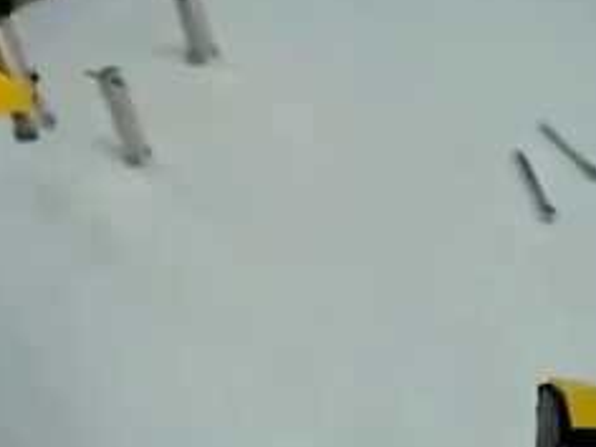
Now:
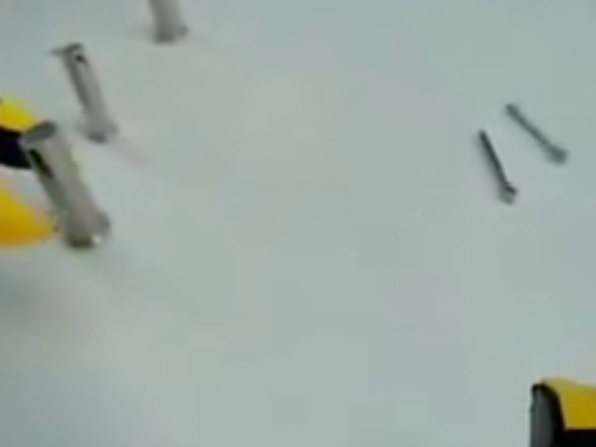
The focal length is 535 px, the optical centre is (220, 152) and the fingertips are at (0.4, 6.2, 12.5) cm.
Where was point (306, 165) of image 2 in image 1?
[343, 187]
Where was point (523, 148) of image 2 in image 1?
[559, 168]
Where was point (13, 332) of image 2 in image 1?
[43, 349]
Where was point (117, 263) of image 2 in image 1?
[146, 280]
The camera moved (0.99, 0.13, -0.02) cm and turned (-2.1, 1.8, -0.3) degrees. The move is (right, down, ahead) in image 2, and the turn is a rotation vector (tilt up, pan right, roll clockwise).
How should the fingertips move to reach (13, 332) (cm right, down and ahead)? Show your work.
Same point in image 1: (43, 349)
Lens distortion: too large to triangulate
Estimated depth ≈ 22.0 cm
Right of the camera ≈ -9.4 cm
Down from the camera ≈ 8.2 cm
From the fingertips = (right, down, depth) − fingertips = (-9.4, 8.2, 22.0) − (0.4, 6.2, 12.5) = (-9.8, 2.0, 9.5) cm
Between the fingers? no
